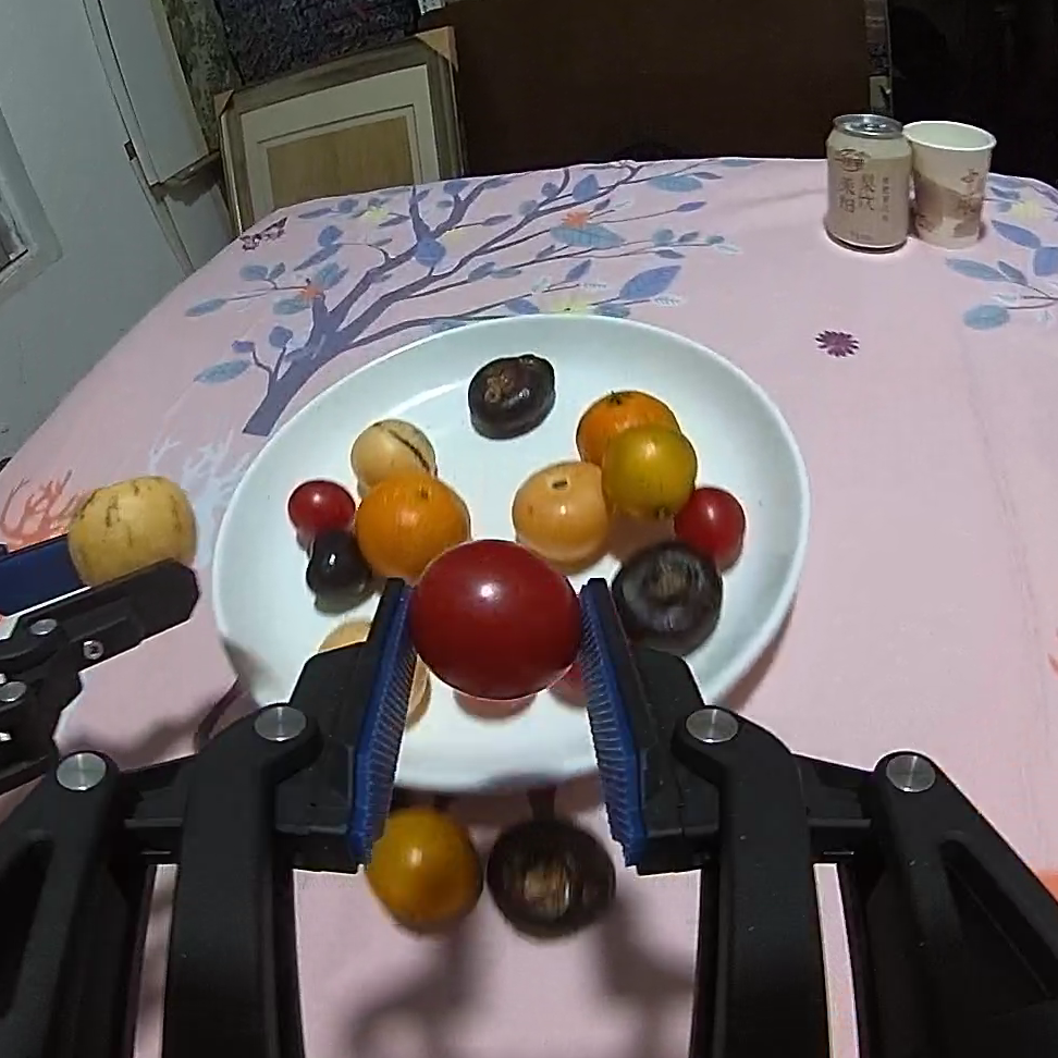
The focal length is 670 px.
Estimate depth: the dark fruit at 550,881. I need it in m. 0.167 meters
What's the grasp width for the red tomato in m? 0.028 meters
Could you tell me how far apart the yellow fruit at 425,870 and the paper cup at 949,184 really are in m? 0.504 meters
The red tomato — depth in m? 0.107 meters
How far from the camera would you say the drink can is in m? 0.393 meters
